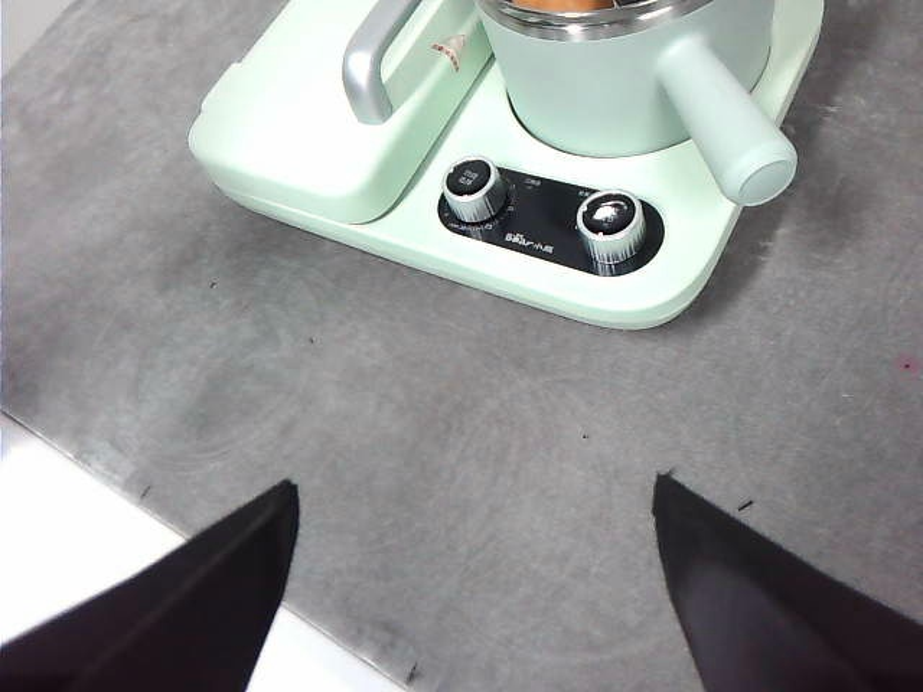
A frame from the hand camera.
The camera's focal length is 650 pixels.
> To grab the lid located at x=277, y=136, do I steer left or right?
Left.
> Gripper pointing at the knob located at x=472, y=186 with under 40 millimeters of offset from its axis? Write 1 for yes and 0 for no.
1
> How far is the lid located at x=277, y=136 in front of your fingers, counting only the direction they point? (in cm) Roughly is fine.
Around 32 centimeters.
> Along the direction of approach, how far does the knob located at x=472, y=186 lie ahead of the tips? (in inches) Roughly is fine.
Around 10 inches.
